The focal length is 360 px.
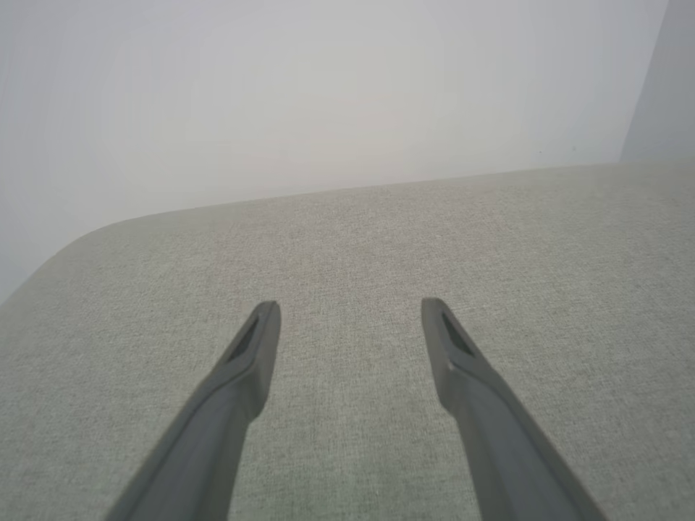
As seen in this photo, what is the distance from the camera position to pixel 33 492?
0.583ft

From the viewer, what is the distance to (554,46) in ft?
1.871

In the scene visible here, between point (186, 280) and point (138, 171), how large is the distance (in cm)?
42.9

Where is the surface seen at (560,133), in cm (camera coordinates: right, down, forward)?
(39.8, -23.7, 64.9)

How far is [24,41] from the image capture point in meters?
0.511

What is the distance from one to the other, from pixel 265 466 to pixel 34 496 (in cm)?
12.5

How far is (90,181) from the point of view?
0.637m

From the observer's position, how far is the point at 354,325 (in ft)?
0.799

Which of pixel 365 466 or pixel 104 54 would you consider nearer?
pixel 365 466

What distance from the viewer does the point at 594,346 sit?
0.207 meters

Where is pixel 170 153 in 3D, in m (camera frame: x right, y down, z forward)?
(-0.305, -0.185, 0.623)

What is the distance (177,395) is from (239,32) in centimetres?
53.4

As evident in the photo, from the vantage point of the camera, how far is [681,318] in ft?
0.706

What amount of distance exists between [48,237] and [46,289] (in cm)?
44.2

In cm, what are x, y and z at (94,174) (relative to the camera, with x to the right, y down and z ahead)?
(-44.5, -15.1, 63.0)

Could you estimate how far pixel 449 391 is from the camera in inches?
3.13

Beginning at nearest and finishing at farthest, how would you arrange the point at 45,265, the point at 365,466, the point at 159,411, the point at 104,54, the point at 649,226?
the point at 365,466
the point at 159,411
the point at 649,226
the point at 45,265
the point at 104,54

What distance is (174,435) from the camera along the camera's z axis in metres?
0.062

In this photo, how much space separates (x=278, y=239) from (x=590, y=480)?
29.6 centimetres

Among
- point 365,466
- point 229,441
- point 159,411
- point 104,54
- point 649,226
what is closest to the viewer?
point 229,441

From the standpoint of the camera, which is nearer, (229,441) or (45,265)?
(229,441)

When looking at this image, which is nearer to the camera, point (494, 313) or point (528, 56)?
point (494, 313)

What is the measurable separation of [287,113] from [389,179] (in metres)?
0.214
